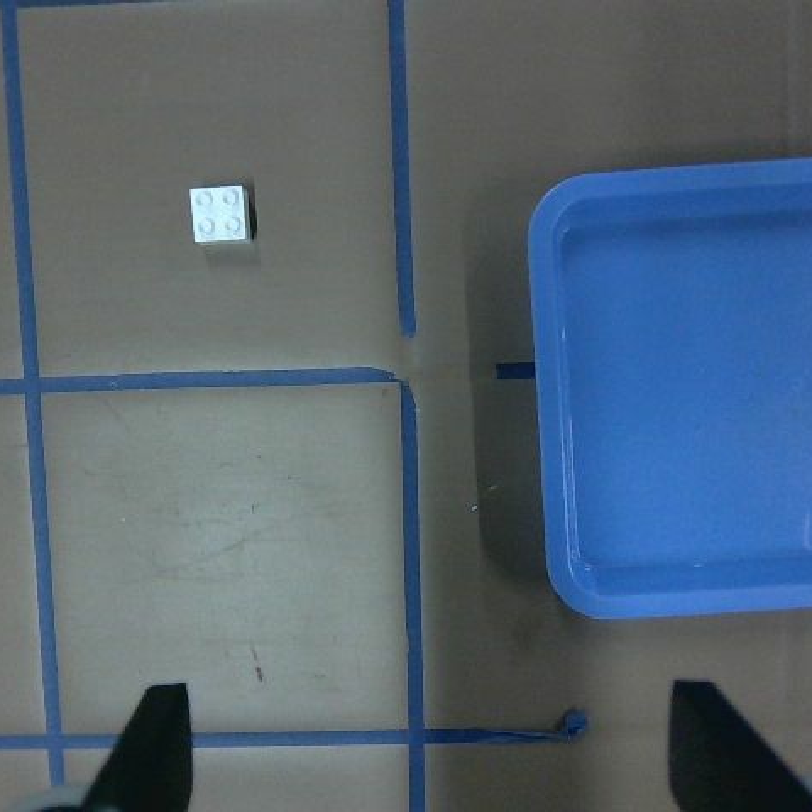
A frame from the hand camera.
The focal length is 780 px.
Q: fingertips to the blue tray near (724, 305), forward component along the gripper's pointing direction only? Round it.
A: Estimated 0.34 m.
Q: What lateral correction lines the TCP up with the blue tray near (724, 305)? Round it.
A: 0.20 m to the right to line up with the blue tray near (724, 305).
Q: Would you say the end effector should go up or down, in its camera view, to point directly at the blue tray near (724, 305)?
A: Up in the wrist-cam view.
